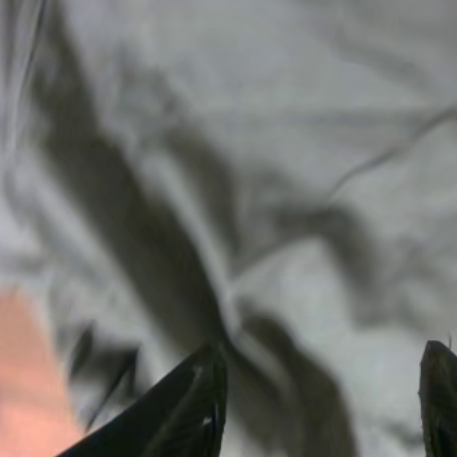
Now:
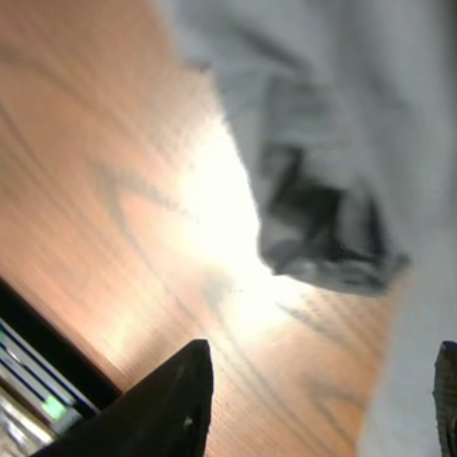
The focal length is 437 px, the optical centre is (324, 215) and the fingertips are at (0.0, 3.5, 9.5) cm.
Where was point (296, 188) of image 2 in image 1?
[93, 355]
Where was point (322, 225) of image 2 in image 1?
[121, 379]
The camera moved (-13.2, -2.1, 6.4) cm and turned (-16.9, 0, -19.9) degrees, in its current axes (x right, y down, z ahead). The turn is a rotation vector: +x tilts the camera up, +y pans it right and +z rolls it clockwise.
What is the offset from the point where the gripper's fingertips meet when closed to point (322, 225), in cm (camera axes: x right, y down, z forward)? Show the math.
Same point in image 1: (121, 379)
Lens distortion: small
Without the rotation = (121, 379) rotated by (16.9, 0, 19.9) degrees = (109, 171)
Disparity in x = 109 - 322 = -213 px
Pixels from centre = 109 - 324 = -215 px
Depth = (focal length * move right - pixels from centre * move ahead) / disparity = (437 * (-13.2) - (-215) * 6.4) / (-213) = (-5768.4 - (-1376)) / (-213) = -4392.4 / (-213) = 20.6 cm
Right of the camera = (x - centre x) * depth / focal length = (322 - 324) * 20.6 / 437 = -0.1 cm
Down from the camera = (y - centre y) * depth / focal length = (225 - 215) * 20.6 / 437 = 0.5 cm
Offset = (right, down, depth) - fingertips = (-0.1, 0.5, 20.6) - (0.0, 3.5, 9.5) = (-0.1, -3.0, 11.1) cm
Would the fingertips close on that exact spot? no
